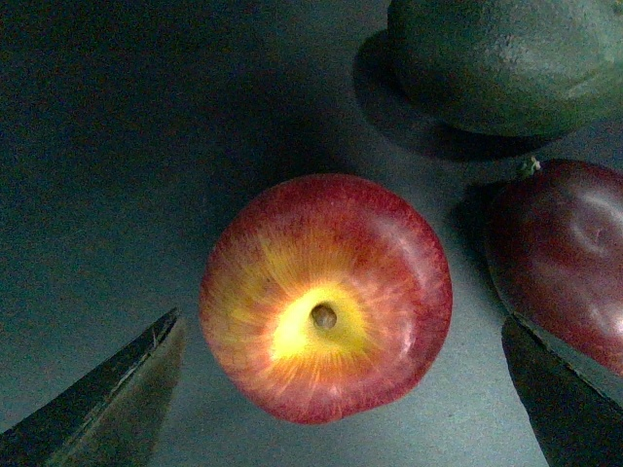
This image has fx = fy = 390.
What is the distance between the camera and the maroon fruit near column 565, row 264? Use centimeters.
12.3 cm from the camera.

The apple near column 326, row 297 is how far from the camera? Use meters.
Estimated at 0.102 m.

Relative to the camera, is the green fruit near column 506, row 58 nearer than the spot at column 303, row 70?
yep

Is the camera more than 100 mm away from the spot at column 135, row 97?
yep

